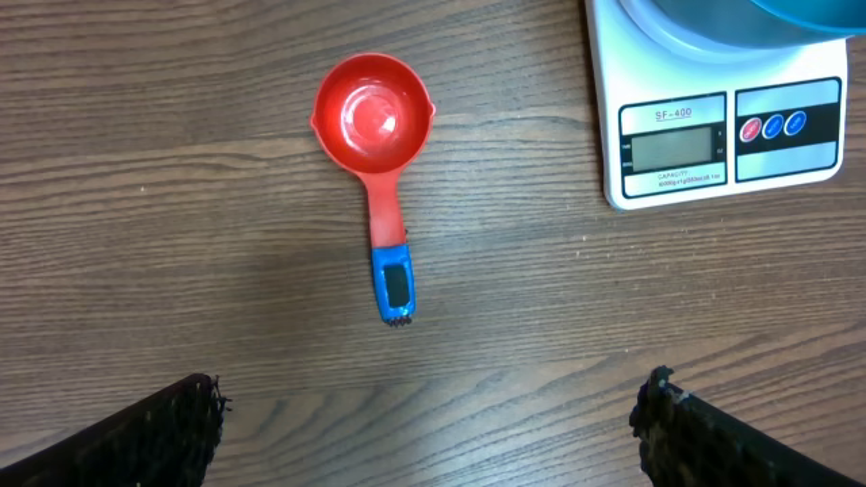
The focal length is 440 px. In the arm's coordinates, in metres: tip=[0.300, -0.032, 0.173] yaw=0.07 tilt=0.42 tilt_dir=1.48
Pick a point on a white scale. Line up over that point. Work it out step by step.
White scale: at (723, 114)
Spot straight below the gripper: (412, 290)
Error right in the image ≈ 0.185 m
Error up in the image ≈ 0.107 m
Image right, in the arm's axes = (cos(yaw), sin(yaw)) = (cos(0.07), sin(0.07)) = (0.998, 0.070)
Image up, in the arm's axes = (-sin(yaw), cos(yaw)) = (-0.070, 0.998)
Move = error right × image right + error up × image up = 0.185 × (0.998, 0.070) + 0.107 × (-0.070, 0.998) = (0.177, 0.120) m
Target = tip + move = (0.300, -0.032) + (0.177, 0.120) = (0.477, 0.088) m
Length of the move = √(0.177² + 0.120²) = 0.214 m
Lined up before moving (within 0.02 m)? 0.214 ≥ 0.02, so no
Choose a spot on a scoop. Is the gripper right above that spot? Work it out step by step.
Scoop: at (374, 110)
Spot straight below the gripper: (412, 290)
Error right in the image ≈ -0.024 m
Error up in the image ≈ 0.106 m
Image right, in the arm's axes = (cos(yaw), sin(yaw)) = (cos(0.07), sin(0.07)) = (0.998, 0.070)
Image up, in the arm's axes = (-sin(yaw), cos(yaw)) = (-0.070, 0.998)
Move = error right × image right + error up × image up = -0.024 × (0.998, 0.070) + 0.106 × (-0.070, 0.998) = (-0.031, 0.104) m
Target = tip + move = (0.300, -0.032) + (-0.031, 0.104) = (0.269, 0.072) m
Length of the move = √((-0.031)² + 0.104²) = 0.109 m
Lined up (within 0.02 m)? 0.109 ≥ 0.02, so no
